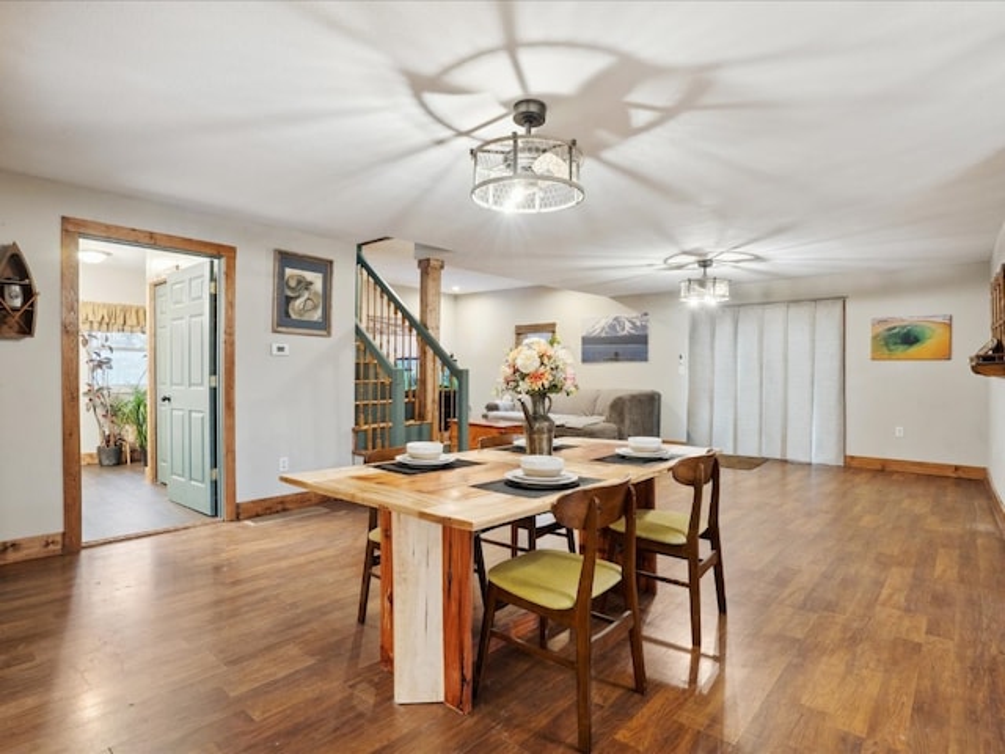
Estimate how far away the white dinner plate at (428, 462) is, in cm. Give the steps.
Edges: (393, 461), (455, 461)
Physical span ≈ 27.4 cm
Apparent span = 455 - 393 = 62 px
Focal length ≈ 550 px
Depth = focal length × physical span / apparent span = 550 × 27.4 / 62 = 243.1 cm
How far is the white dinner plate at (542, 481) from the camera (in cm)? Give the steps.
Edges: (504, 478), (578, 482)
Physical span ≈ 27.8 cm
Apparent span = √((578 - 504)² + (482 - 478)²) = 74 px
Depth = focal length × physical span / apparent span = 550 × 27.8 / 74 = 206.6 cm
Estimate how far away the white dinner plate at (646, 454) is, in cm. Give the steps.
Edges: (616, 454), (671, 455)
Physical span ≈ 27.2 cm
Apparent span = √((671 - 616)² + (455 - 454)²) = 55 px
Depth = focal length × physical span / apparent span = 550 × 27.2 / 55 = 272.0 cm
